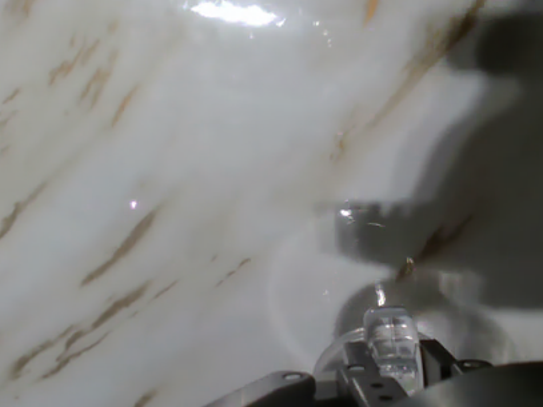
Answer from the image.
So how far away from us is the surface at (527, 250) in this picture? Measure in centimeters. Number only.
34.8
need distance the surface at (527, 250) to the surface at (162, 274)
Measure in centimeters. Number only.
21.9
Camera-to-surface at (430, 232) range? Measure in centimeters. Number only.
35.0
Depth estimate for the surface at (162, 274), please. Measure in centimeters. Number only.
37.2
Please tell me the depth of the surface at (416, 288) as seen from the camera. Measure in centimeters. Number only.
36.1
